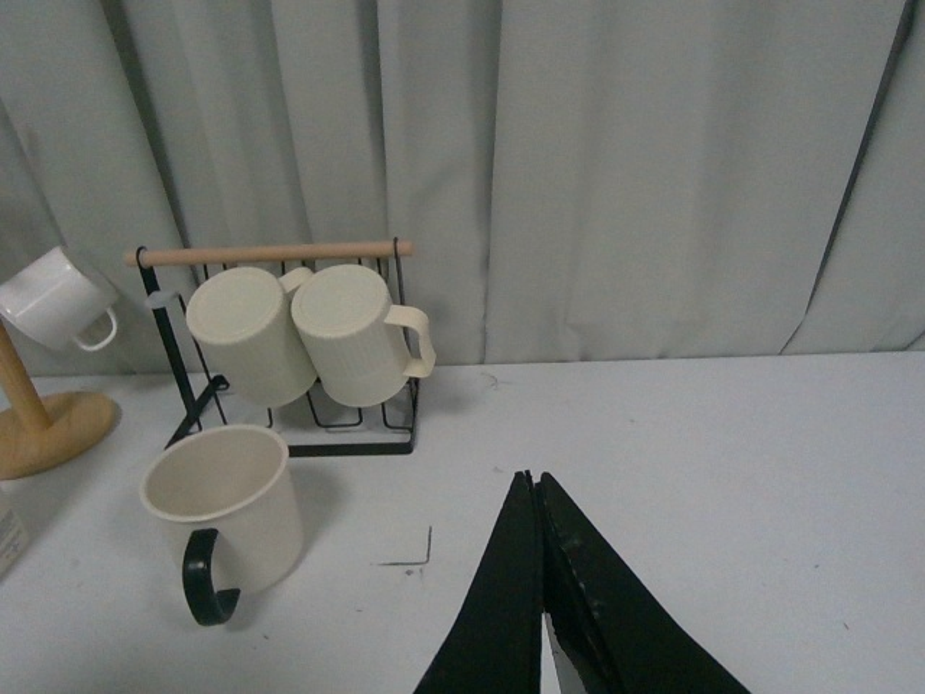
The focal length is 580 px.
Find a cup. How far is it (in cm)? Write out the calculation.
Location: (220, 492)
Endpoints: (196, 433), (265, 588)
Size in the image = √((265 − 196)² + (588 − 433)²) = 170 px
True size ≈ 11.8 cm
Distance = focal length × true size / size in the image = 580 × 11.8 / 170 = 40.3 cm
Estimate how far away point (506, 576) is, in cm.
7.2
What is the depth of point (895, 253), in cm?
56.3
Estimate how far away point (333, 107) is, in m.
0.47
